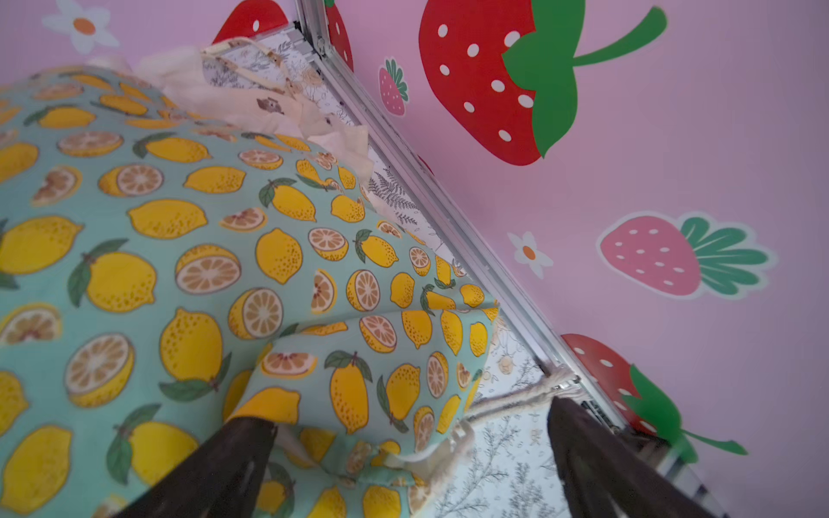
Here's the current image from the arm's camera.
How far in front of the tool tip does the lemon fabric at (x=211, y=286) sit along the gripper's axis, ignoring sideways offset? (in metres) I'd say 0.036 m.
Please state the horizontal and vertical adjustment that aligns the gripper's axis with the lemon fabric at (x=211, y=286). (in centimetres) The gripper should go 8.0 cm left and 2.6 cm up.
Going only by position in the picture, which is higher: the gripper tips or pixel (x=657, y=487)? The gripper tips are higher in the picture.
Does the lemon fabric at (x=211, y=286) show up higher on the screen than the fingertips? Yes.
